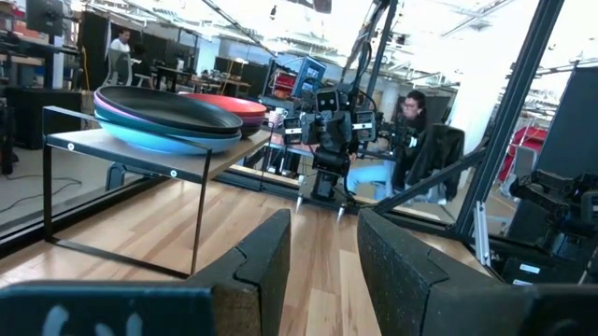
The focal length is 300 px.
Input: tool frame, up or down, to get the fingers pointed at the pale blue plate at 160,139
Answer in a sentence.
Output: For pointing at the pale blue plate at 160,139, the required vertical shift in the gripper's own frame is down.
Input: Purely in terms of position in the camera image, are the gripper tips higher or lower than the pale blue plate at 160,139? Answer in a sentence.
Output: The gripper tips are lower in the camera image.
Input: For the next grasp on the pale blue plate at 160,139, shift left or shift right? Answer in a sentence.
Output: Relative to my fingers, the pale blue plate at 160,139 is on my left.
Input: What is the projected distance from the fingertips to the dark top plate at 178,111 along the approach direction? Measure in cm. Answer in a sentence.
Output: Along the tool axis, the dark top plate at 178,111 sits beyond the tool tip by 39.6cm.
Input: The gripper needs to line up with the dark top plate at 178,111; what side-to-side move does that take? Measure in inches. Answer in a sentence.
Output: Measured left/right from the fingertips, the dark top plate at 178,111 sits 8.3in left.
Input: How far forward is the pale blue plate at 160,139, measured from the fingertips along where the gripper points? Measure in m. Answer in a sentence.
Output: Along the gripper's pointing direction, the pale blue plate at 160,139 lies ahead of the fingertips by 0.244m.
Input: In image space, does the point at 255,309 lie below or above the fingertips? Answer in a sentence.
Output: In the shot, the point at 255,309 is below the fingertips.
